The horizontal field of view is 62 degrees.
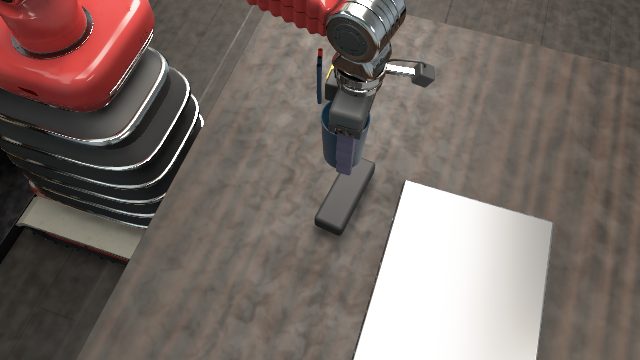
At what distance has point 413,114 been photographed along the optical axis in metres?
1.192

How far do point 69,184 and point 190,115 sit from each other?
1.244 ft

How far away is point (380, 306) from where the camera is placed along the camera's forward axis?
95.1 cm

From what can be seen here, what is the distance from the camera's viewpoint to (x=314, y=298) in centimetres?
98.0

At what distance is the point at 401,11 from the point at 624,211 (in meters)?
0.725

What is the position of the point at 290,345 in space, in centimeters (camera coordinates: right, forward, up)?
(-5.1, 93.8, -28.9)

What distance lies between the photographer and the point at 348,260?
101.8cm

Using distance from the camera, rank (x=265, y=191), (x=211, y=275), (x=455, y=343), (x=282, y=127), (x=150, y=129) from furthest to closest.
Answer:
(x=150, y=129)
(x=282, y=127)
(x=265, y=191)
(x=211, y=275)
(x=455, y=343)

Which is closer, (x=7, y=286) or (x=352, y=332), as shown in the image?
(x=352, y=332)

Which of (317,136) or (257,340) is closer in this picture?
(257,340)

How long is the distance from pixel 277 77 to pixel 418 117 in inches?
13.18

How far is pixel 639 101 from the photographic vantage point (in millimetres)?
1217

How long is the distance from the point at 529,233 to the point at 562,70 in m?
0.462

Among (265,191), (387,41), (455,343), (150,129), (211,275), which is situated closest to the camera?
(387,41)

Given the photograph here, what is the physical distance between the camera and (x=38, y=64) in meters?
1.139

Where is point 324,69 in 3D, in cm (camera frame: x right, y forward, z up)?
(1.0, 125.4, 25.8)

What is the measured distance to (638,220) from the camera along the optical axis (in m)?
1.067

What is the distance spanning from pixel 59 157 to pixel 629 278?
4.202ft

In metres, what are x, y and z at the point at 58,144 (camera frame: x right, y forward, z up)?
(-0.637, 1.309, 0.086)

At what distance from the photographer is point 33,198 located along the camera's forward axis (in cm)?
186.2

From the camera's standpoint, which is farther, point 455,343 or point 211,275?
point 211,275

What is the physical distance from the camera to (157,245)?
1.029m

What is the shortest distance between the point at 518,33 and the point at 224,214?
1812mm
